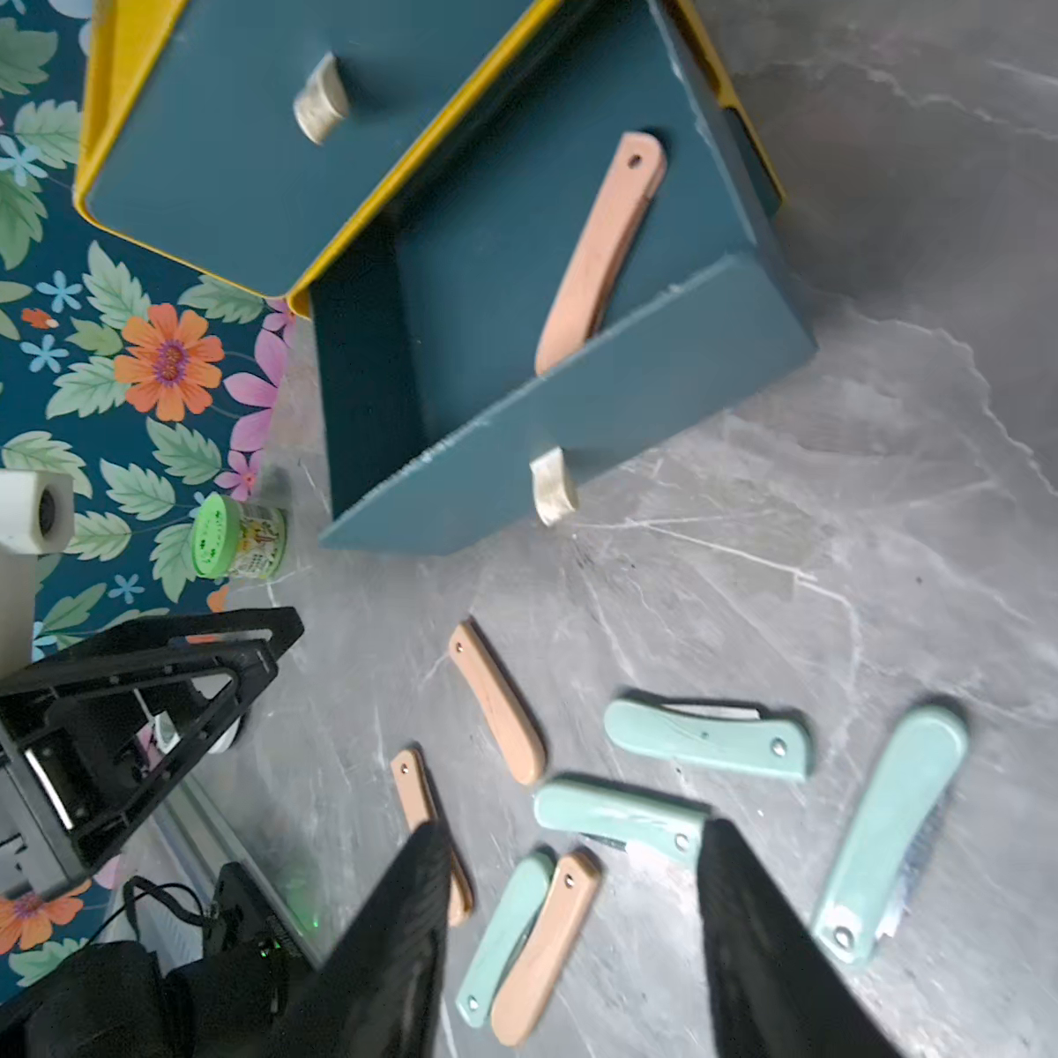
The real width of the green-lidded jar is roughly 3 in.
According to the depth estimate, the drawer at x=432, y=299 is 12 in from the camera.
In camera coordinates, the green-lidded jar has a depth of 20 in.
